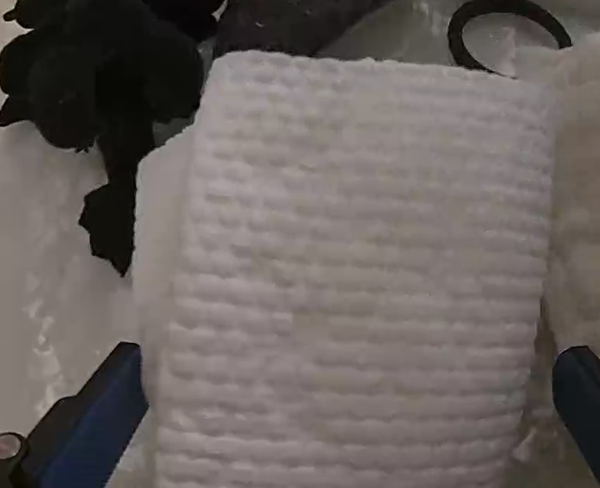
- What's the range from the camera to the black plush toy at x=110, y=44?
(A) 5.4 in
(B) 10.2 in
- A
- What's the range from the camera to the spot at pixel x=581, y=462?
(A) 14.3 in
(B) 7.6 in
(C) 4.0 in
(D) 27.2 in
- C
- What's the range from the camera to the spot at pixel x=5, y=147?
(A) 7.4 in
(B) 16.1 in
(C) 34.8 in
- A
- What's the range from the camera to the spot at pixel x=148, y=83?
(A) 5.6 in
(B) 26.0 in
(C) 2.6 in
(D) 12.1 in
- A
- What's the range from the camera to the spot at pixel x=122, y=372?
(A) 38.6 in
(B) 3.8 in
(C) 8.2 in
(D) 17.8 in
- B
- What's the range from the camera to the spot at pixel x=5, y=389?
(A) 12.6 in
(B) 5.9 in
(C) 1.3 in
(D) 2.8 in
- B
